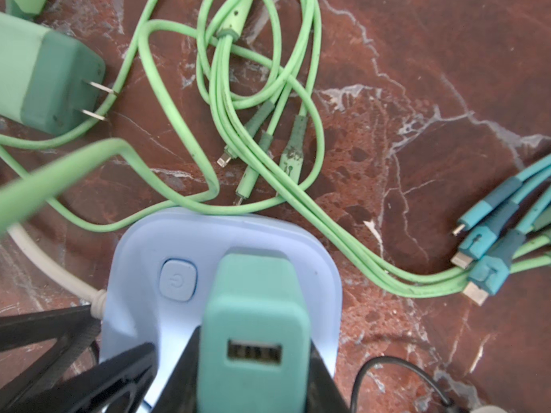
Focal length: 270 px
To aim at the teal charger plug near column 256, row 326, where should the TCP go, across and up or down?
0.3 centimetres to the right, 3.2 centimetres up

